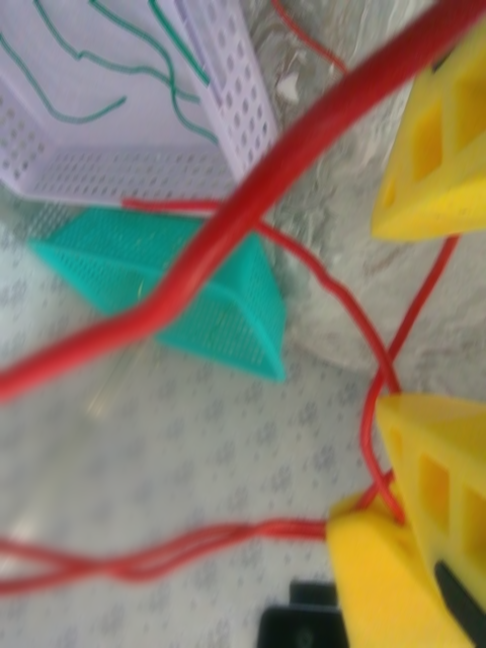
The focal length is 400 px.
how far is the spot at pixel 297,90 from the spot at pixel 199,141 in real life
117 millimeters.
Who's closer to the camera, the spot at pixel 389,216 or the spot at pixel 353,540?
The spot at pixel 389,216.
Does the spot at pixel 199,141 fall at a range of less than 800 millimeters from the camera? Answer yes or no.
Yes.
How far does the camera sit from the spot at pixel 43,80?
393 millimeters.
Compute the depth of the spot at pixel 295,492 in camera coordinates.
702 millimeters.
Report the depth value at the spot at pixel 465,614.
58 millimeters.
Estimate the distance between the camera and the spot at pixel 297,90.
291 millimeters.
